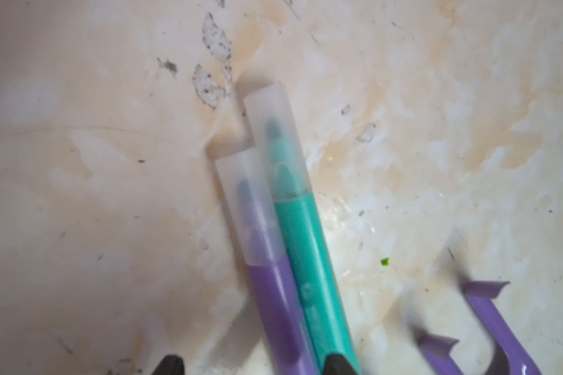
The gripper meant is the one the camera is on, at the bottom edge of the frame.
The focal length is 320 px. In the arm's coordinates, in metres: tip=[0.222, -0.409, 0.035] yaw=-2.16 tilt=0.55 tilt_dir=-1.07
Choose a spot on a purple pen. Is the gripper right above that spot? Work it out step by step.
Purple pen: at (276, 305)
Spot straight below the gripper: (234, 341)
Error right in the picture ≈ 0.012 m
Error up in the picture ≈ 0.014 m
Picture right, in the arm's axes = (cos(yaw), sin(yaw)) = (cos(-2.16), sin(-2.16)) = (-0.556, -0.831)
Picture up, in the arm's axes = (-sin(yaw), cos(yaw)) = (0.831, -0.556)
Move = error right × picture right + error up × picture up = 0.012 × (-0.556, -0.831) + 0.014 × (0.831, -0.556) = (0.005, -0.018) m
Target = tip + move = (0.222, -0.409) + (0.005, -0.018) = (0.227, -0.427) m
Distance to move = √(0.005² + (-0.018)²) = 0.019 m
Lined up (within 0.02 m)? 0.019 < 0.02, so yes
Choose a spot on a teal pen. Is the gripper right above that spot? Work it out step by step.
Teal pen: at (313, 266)
Spot straight below the gripper: (234, 341)
Error right in the picture ≈ 0.025 m
Error up in the picture ≈ 0.027 m
Picture right, in the arm's axes = (cos(yaw), sin(yaw)) = (cos(-2.16), sin(-2.16)) = (-0.556, -0.831)
Picture up, in the arm's axes = (-sin(yaw), cos(yaw)) = (0.831, -0.556)
Move = error right × picture right + error up × picture up = 0.025 × (-0.556, -0.831) + 0.027 × (0.831, -0.556) = (0.009, -0.036) m
Target = tip + move = (0.222, -0.409) + (0.009, -0.036) = (0.231, -0.445) m
Distance to move = √(0.009² + (-0.036)²) = 0.037 m
Lined up (within 0.02 m)? 0.037 ≥ 0.02, so no
